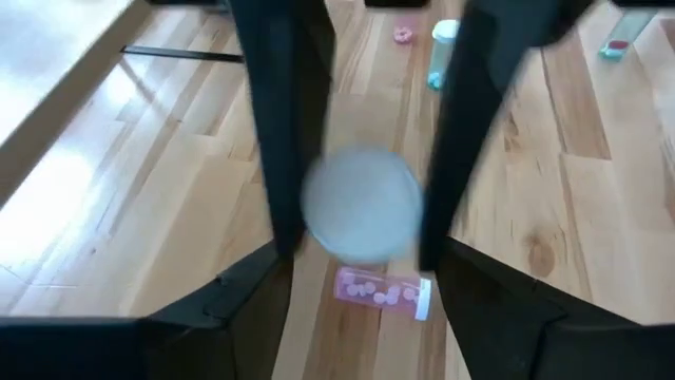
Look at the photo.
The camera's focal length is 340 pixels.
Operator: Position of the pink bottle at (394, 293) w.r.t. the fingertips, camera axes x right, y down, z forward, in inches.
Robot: (1.1, 2.0, 5.0)
